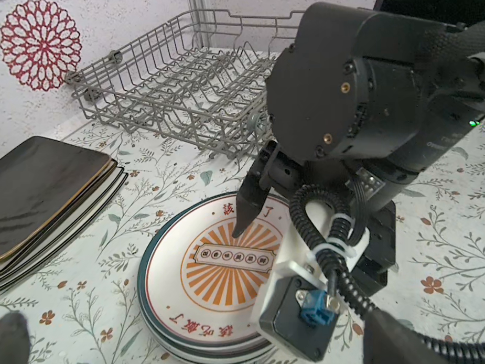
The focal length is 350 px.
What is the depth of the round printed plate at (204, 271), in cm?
39.3
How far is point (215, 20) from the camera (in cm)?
102.1
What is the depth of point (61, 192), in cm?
48.9
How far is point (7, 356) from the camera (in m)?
0.083
